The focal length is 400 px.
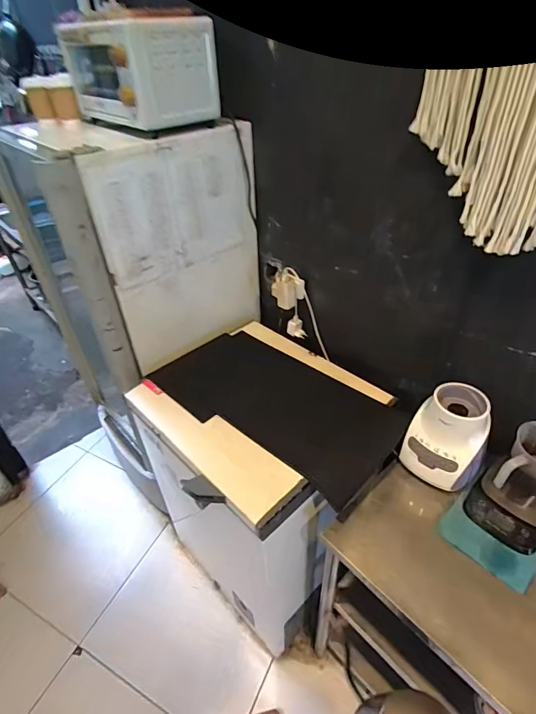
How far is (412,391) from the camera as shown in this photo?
43.02 inches

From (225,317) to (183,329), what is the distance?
6.10 inches

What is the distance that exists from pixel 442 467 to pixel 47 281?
4.918ft

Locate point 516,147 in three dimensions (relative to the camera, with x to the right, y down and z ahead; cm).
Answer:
(38.5, -32.5, 61.6)

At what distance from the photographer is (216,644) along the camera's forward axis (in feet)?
4.57

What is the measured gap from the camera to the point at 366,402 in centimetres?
126.8

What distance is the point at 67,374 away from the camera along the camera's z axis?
240.4 cm

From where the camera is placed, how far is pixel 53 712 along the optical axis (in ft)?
4.17

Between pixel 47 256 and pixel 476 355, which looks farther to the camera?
pixel 47 256

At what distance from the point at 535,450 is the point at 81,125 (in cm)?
143.4

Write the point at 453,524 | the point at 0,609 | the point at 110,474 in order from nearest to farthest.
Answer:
1. the point at 453,524
2. the point at 0,609
3. the point at 110,474

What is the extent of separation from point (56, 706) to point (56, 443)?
1.22 metres

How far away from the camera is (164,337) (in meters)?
1.17

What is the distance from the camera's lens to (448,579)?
81.6 centimetres

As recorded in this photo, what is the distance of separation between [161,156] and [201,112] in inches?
5.81

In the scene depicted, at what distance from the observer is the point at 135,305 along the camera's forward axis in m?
1.07

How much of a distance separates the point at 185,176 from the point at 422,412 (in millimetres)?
825

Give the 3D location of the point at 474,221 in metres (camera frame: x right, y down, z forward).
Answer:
(0.367, -0.241, 0.707)

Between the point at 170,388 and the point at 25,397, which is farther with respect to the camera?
the point at 25,397

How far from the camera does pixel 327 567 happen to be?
36.86 inches

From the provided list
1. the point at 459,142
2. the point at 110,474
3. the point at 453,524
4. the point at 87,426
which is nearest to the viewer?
the point at 459,142

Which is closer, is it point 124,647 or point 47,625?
point 124,647

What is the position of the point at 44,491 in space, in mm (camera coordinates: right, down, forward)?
(-1050, 631, 1863)
